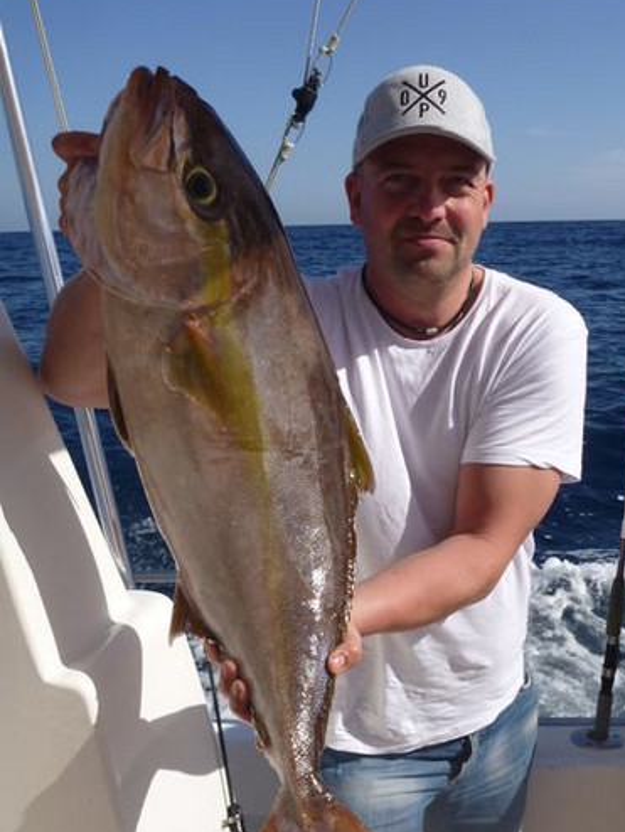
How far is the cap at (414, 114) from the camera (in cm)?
103.5
